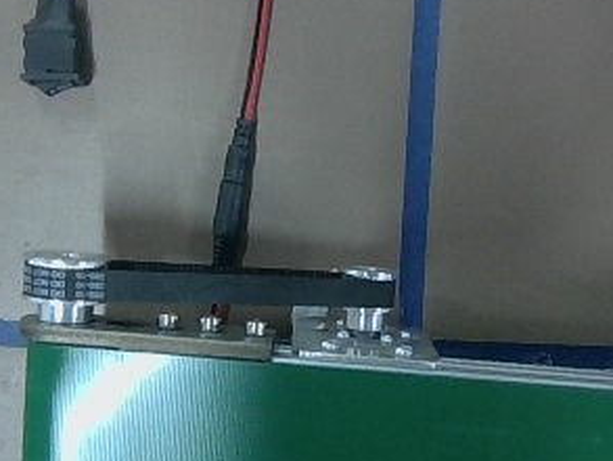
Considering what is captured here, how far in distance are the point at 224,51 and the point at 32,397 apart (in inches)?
5.77

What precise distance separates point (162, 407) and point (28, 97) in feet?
0.451

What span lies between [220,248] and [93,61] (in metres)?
0.085

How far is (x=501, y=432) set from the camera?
311mm

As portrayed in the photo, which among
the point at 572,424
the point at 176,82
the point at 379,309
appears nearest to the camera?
the point at 572,424

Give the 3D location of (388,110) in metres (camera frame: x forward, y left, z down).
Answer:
(0.375, -0.031, -0.046)

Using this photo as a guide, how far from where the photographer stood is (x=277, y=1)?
1.221 feet

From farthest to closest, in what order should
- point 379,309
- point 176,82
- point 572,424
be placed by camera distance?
point 176,82, point 379,309, point 572,424

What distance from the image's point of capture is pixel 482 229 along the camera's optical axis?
37.8 centimetres

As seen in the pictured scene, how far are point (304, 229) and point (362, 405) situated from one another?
90 mm

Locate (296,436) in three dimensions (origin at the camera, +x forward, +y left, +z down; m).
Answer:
(0.313, 0.003, 0.067)

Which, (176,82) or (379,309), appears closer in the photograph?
(379,309)

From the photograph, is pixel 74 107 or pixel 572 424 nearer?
pixel 572 424

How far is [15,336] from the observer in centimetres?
38.4

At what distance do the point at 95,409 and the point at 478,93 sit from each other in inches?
7.24

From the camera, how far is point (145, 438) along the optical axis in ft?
1.031

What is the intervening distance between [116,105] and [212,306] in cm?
8.7

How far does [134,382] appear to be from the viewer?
313 millimetres

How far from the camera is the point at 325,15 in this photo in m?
0.372

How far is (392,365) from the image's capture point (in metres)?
0.312

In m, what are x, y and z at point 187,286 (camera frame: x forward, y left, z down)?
(0.321, 0.039, 0.018)

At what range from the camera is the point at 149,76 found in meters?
0.375

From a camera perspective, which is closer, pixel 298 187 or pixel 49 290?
pixel 49 290
